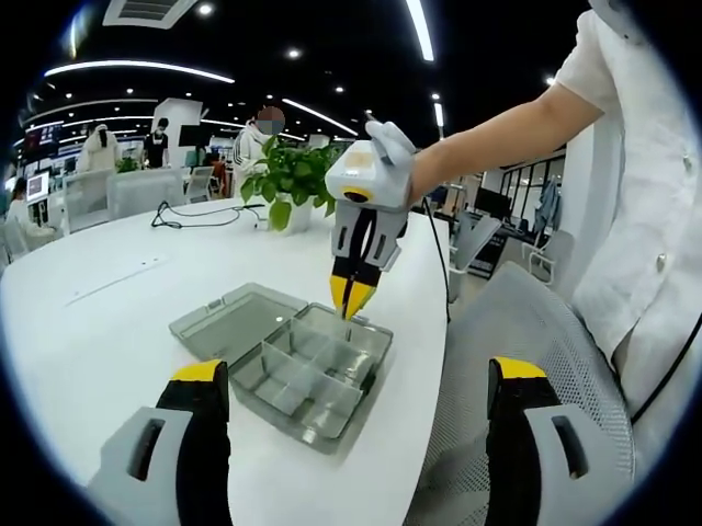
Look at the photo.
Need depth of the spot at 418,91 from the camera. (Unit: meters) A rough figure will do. 3.4 m
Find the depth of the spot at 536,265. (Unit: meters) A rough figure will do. 1.9 m
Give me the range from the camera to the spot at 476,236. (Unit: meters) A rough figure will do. 1.3 m
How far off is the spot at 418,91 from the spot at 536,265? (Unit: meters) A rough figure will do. 3.6 m
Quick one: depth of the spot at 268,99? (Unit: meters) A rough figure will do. 4.0 m
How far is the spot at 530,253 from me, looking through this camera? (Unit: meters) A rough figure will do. 2.0 m
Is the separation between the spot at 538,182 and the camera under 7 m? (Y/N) Y
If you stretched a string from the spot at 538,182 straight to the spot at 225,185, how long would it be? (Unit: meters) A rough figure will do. 6.3 m
